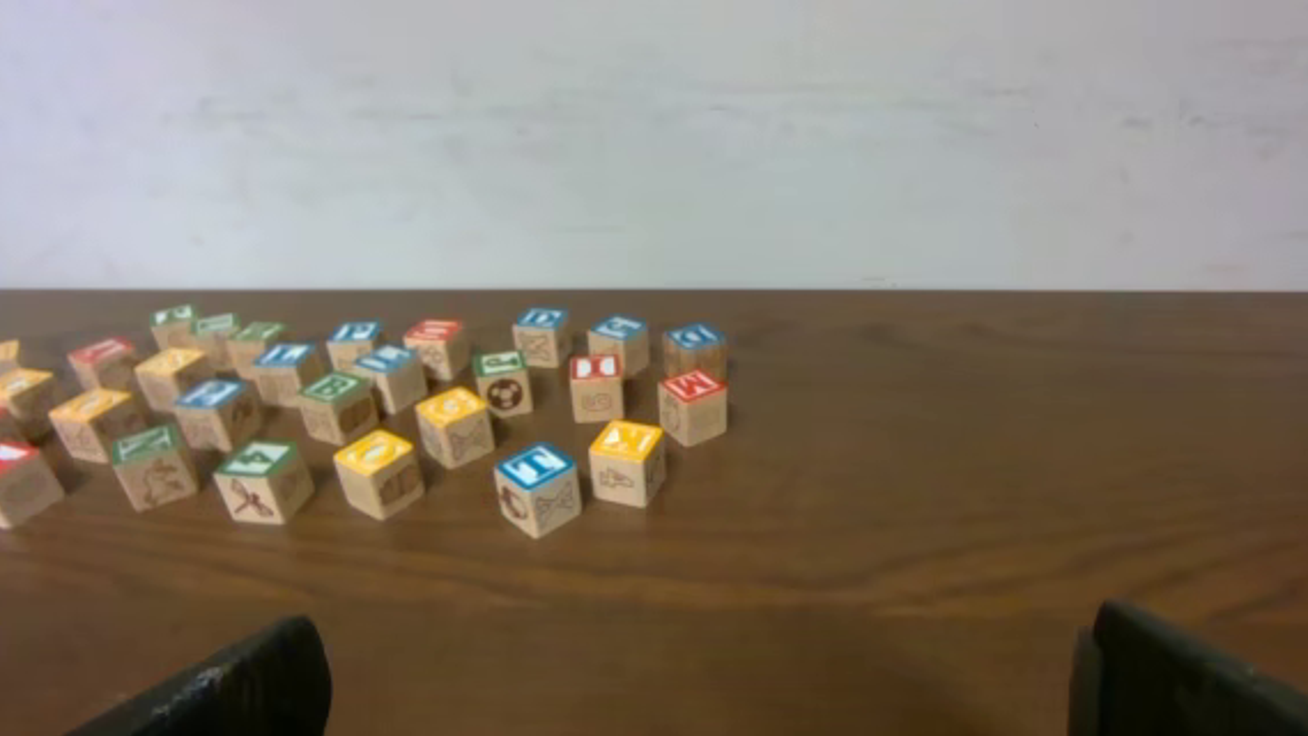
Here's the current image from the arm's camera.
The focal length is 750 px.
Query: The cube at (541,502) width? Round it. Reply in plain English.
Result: The breadth of the cube at (541,502) is about 4 cm.
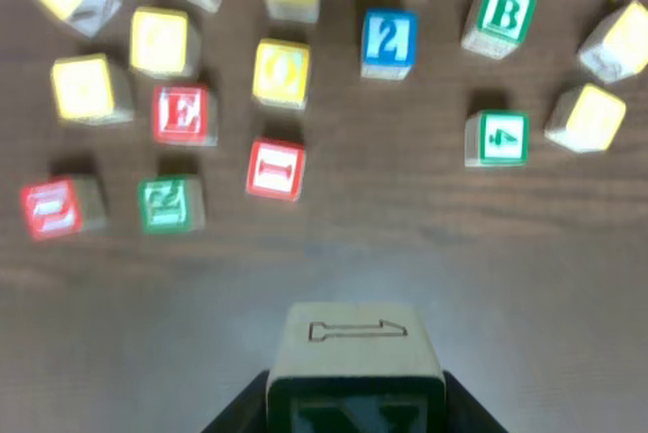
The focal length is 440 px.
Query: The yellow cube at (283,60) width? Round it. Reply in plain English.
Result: The breadth of the yellow cube at (283,60) is about 3 cm.
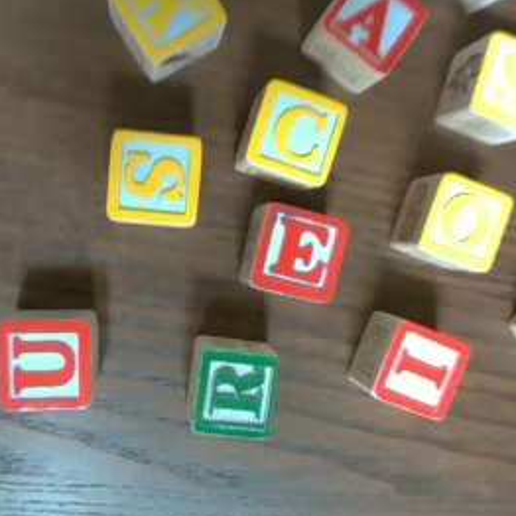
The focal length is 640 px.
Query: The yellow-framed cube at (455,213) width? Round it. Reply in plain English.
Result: The breadth of the yellow-framed cube at (455,213) is about 4 cm.
